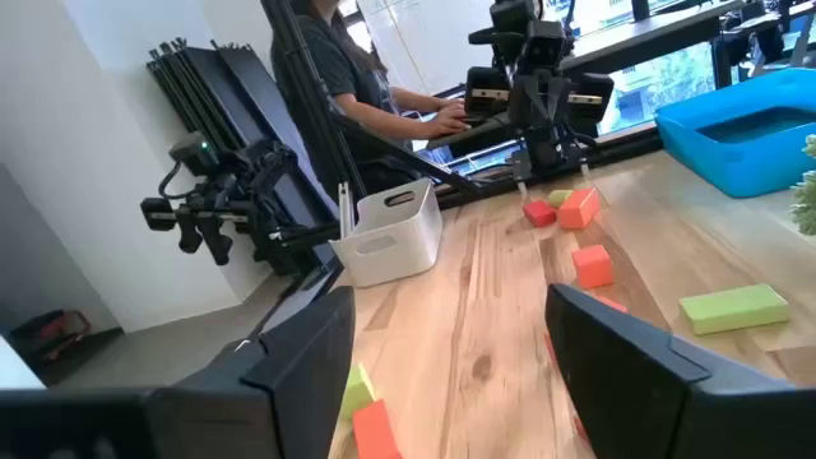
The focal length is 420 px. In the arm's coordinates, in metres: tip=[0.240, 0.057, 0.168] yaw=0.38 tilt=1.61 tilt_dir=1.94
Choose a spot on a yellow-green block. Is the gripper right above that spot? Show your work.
Yellow-green block: at (358, 384)
Where the gripper would land: below the picture
Error right in the picture: about -0.117 m
Error up in the picture: about 0.198 m
Picture right, in the arm's axes = (cos(yaw), sin(yaw)) = (cos(0.38), sin(0.38)) = (0.929, 0.371)
Picture up, in the arm's axes = (-sin(yaw), cos(yaw)) = (-0.371, 0.929)
Move = error right * picture right + error up * picture up = -0.117 * (0.929, 0.371) + 0.198 * (-0.371, 0.929) = (-0.182, 0.141) m
Goal = tip + move = (0.240, 0.057) + (-0.182, 0.141) = (0.058, 0.198) m
Distance to move = sqrt((-0.182)^2 + 0.141^2) = 0.230 m
Lined up (within 0.02 m)? 0.230 >= 0.02, so no
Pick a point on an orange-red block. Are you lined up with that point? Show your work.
Orange-red block: at (372, 427)
Where the gripper would land: below the picture
Error right in the picture: about -0.106 m
Error up in the picture: about 0.158 m
Picture right, in the arm's axes = (cos(yaw), sin(yaw)) = (cos(0.38), sin(0.38)) = (0.929, 0.371)
Picture up, in the arm's axes = (-sin(yaw), cos(yaw)) = (-0.371, 0.929)
Move = error right * picture right + error up * picture up = -0.106 * (0.929, 0.371) + 0.158 * (-0.371, 0.929) = (-0.157, 0.107) m
Goal = tip + move = (0.240, 0.057) + (-0.157, 0.107) = (0.083, 0.164) m
Distance to move = sqrt((-0.157)^2 + 0.107^2) = 0.190 m
Lined up (within 0.02 m)? 0.190 >= 0.02, so no
